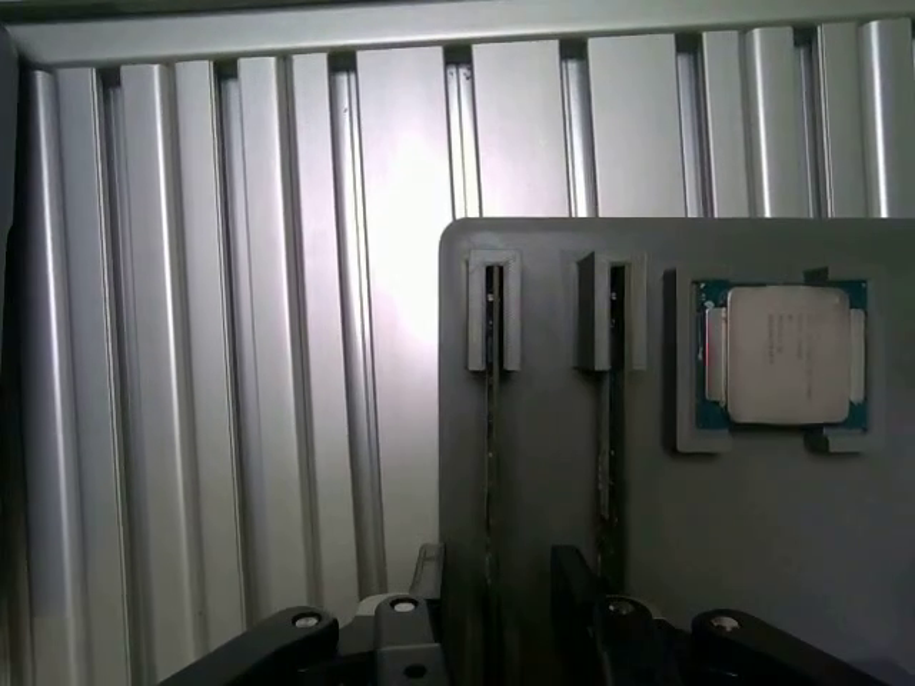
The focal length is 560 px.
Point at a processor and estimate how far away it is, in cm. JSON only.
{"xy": [782, 358], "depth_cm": 17.0}
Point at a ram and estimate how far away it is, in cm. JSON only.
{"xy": [493, 428], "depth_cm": 17.9}
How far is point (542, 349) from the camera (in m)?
0.183
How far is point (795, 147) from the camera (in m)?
0.191
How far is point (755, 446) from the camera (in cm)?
18.3
